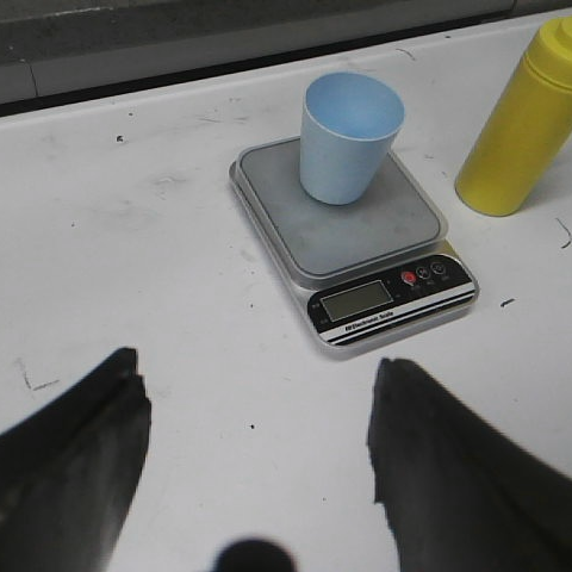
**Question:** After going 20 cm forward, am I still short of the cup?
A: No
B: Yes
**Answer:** B

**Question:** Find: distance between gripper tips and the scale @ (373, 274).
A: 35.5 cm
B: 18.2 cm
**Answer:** A

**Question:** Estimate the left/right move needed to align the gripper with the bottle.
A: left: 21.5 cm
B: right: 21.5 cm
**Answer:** B

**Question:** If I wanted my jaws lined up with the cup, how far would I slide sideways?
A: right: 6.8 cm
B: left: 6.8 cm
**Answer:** A

